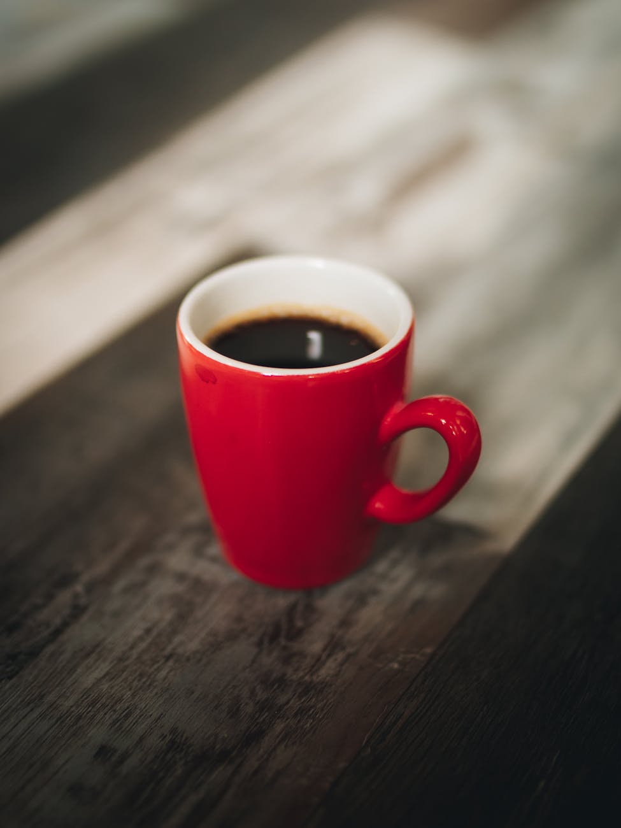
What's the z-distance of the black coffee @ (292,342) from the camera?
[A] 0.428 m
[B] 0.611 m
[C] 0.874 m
[A]
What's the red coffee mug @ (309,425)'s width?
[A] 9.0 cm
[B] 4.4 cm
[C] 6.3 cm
[A]
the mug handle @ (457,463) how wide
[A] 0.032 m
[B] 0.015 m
[A]
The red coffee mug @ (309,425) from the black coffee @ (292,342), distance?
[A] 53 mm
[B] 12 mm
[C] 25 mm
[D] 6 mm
[A]
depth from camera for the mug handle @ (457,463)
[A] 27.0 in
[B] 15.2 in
[B]
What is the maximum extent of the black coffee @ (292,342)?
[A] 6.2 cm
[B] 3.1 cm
[A]
